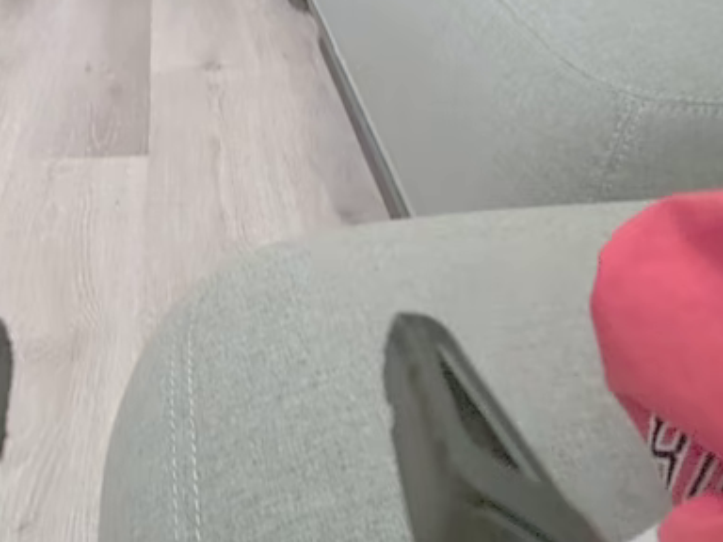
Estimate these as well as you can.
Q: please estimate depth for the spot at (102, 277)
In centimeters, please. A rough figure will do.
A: 98 cm
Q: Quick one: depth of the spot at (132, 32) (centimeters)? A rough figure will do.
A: 160 cm
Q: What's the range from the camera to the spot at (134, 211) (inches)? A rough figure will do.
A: 43 in
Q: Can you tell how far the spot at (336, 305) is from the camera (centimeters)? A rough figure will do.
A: 38 cm
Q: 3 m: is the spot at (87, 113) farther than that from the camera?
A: no
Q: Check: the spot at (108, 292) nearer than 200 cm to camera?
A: yes
